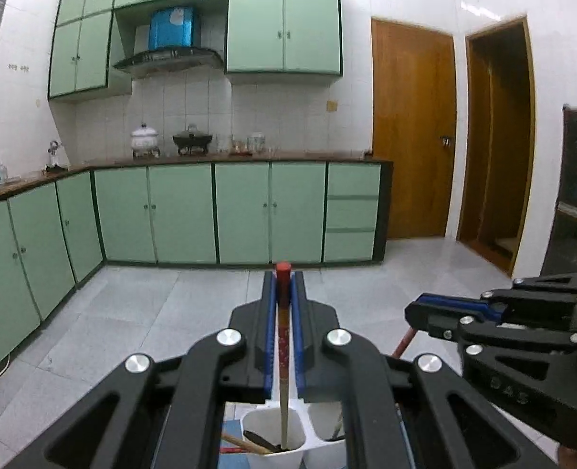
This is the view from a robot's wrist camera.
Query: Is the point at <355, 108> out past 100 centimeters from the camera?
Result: yes
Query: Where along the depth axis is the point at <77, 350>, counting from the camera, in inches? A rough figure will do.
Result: 43 inches
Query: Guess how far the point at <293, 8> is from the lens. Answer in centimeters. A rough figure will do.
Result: 155 centimeters
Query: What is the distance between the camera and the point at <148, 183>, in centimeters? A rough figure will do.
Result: 181 centimeters
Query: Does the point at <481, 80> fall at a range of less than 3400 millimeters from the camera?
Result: yes
